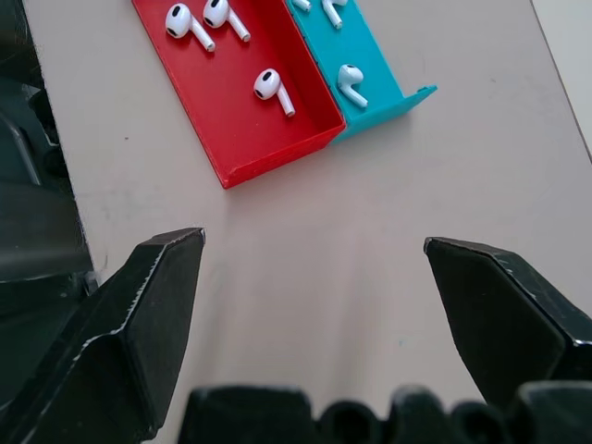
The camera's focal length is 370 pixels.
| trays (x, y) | (249,129) |
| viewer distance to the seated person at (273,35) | seated person not visible |
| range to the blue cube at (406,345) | can't see any blue cube |
